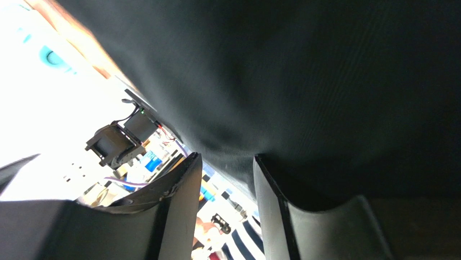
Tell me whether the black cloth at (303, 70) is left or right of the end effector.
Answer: right
